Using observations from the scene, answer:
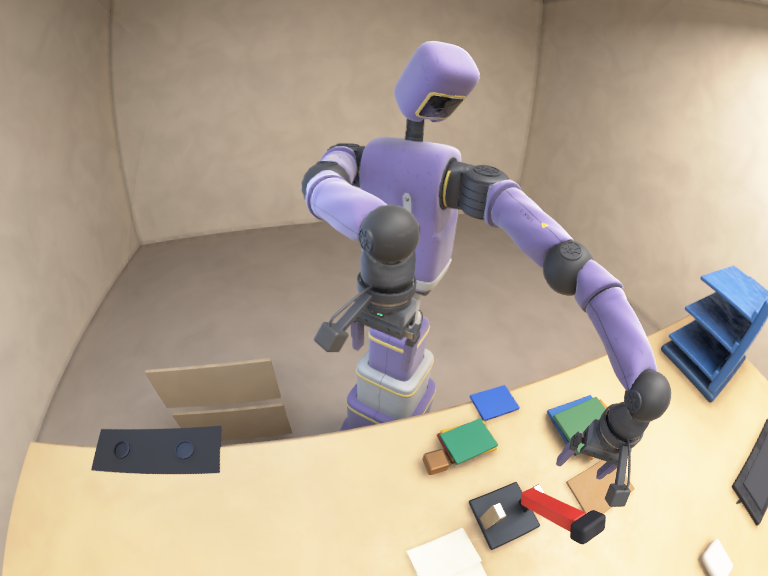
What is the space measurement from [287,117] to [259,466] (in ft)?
10.169

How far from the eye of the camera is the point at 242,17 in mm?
2104

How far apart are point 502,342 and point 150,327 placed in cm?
251.5

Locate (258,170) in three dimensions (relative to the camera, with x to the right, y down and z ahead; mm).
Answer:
(-1291, -1209, 3040)

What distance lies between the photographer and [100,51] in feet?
5.314

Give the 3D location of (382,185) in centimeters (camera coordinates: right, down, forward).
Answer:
(-0.3, -20.5, 63.0)

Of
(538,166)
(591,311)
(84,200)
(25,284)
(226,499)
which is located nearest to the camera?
(591,311)

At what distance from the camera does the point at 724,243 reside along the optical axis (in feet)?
4.913

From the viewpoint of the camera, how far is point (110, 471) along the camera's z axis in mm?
527

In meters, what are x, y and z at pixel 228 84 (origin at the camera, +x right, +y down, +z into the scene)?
(-1.488, -1.948, 2.454)

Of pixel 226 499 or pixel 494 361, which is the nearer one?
pixel 226 499

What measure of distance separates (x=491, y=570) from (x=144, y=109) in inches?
154.80

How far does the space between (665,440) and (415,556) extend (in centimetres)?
82.7

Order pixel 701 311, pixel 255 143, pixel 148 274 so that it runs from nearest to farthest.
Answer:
pixel 701 311
pixel 148 274
pixel 255 143

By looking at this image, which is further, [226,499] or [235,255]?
[235,255]

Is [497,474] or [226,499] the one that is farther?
[497,474]

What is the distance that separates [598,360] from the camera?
0.966 metres

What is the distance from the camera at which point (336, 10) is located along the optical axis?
2.311 metres

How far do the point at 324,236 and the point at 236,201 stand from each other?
1047 mm

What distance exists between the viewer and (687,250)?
6.099 feet

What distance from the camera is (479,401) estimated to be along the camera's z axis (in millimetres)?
827

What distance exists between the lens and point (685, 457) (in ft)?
1.951

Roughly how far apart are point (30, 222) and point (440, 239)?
252.1 cm
